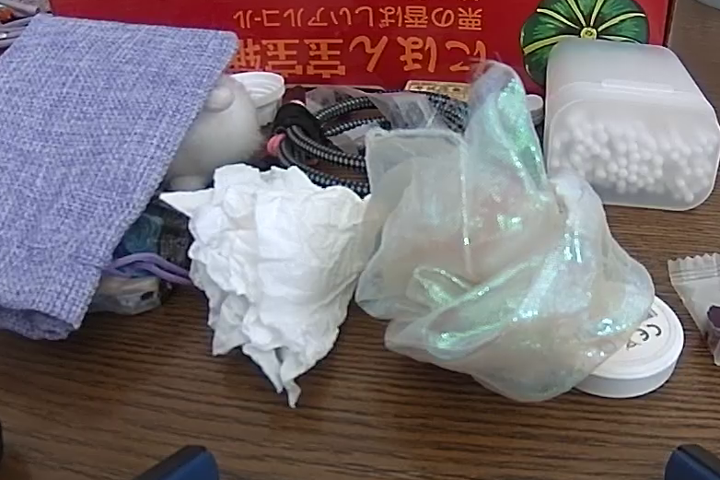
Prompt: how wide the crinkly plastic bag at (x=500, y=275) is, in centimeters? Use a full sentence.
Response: For the crinkly plastic bag at (x=500, y=275), the width is 5.9 cm.

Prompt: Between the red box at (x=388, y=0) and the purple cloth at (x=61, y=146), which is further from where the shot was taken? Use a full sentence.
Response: In terms of distance to the camera, between the purple cloth at (x=61, y=146) and the red box at (x=388, y=0) the larger belongs to the red box.

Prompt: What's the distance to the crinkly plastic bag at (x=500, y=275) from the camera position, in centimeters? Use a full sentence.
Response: Looking through the camera, the crinkly plastic bag at (x=500, y=275) is about 15.2 cm away.

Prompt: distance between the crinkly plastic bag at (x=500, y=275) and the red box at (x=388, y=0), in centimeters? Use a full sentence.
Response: The estimated distance from the red box at (x=388, y=0) to the crinkly plastic bag at (x=500, y=275) is 19.5 cm.

